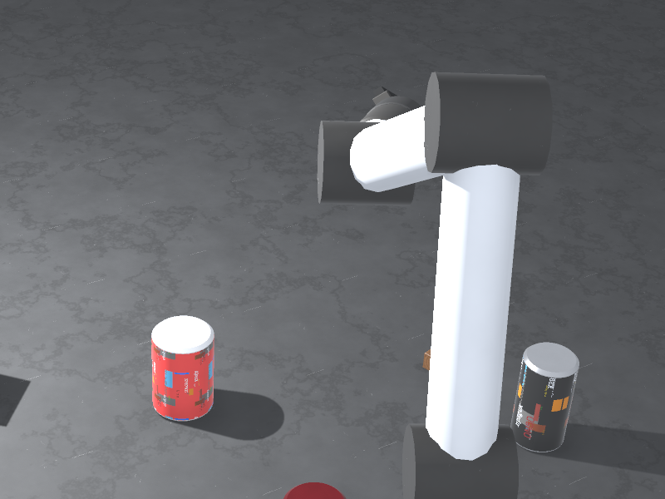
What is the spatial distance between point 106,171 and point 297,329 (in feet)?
1.687

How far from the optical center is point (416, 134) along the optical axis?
1.173 metres

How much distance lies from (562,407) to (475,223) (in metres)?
0.446

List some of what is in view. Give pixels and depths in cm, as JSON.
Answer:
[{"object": "can", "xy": [544, 397], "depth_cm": 146.8}]

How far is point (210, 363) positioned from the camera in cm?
150.3

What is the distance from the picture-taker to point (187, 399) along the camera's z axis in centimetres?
150.3

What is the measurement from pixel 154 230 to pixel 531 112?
0.922m

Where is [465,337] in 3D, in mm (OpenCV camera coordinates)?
(120, 80, 1144)

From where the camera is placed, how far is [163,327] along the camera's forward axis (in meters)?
1.500

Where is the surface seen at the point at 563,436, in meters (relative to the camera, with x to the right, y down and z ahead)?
(0.278, 0.225, 1.518)

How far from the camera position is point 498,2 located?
277.5 cm

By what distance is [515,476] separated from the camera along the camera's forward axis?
3.870 feet

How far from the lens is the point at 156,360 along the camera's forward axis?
1.488m

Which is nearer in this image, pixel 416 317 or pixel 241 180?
pixel 416 317

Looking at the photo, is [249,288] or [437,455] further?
[249,288]

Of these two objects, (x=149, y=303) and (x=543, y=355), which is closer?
(x=543, y=355)

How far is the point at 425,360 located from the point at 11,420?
1.722 feet

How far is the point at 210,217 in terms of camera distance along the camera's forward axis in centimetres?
193.0
